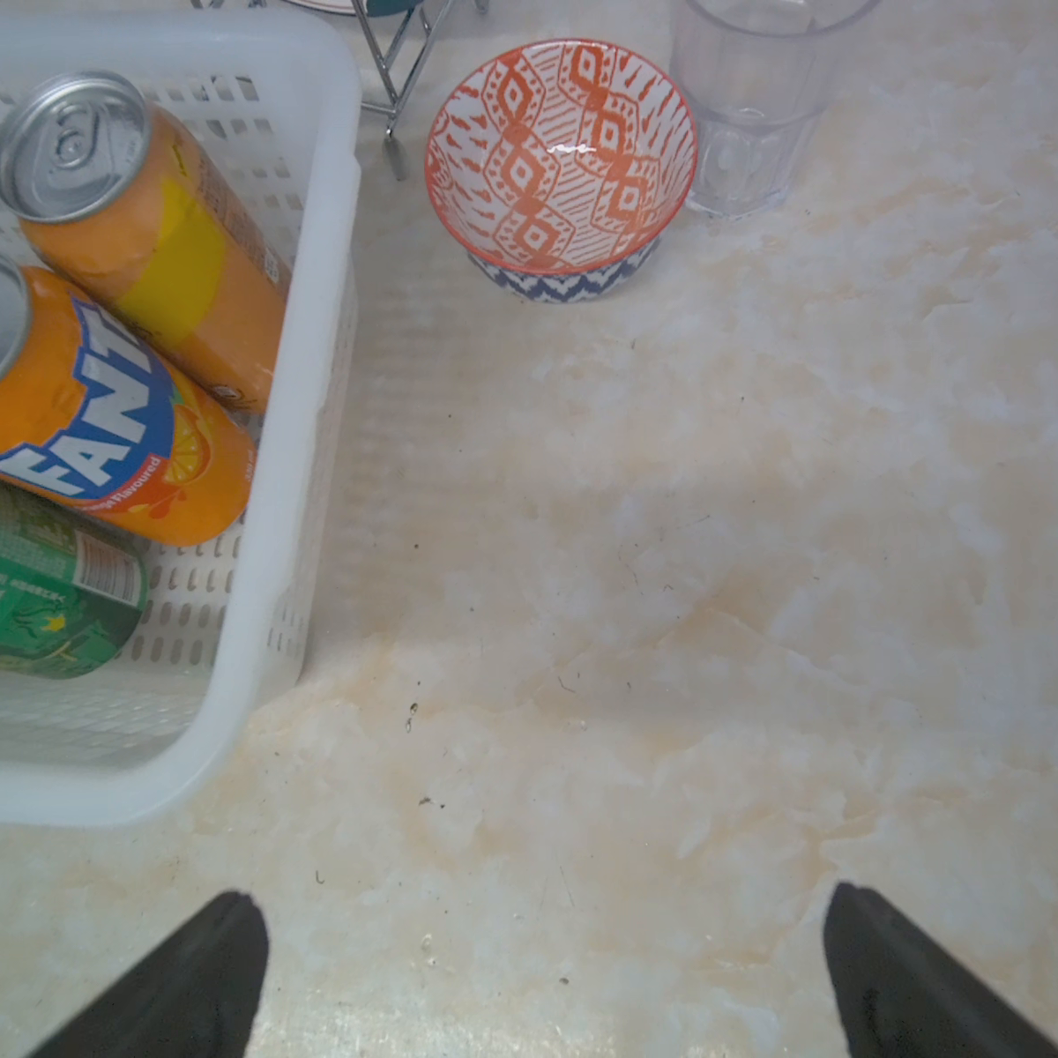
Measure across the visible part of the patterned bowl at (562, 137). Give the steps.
Physical span: about 11.4 cm
Opposite edges: (486, 274), (629, 51)
Apparent span = sqrt((629 - 486)^2 + (274 - 51)^2) = 265 px
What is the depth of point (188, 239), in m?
0.200
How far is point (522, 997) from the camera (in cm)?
22.6
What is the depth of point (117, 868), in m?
0.250
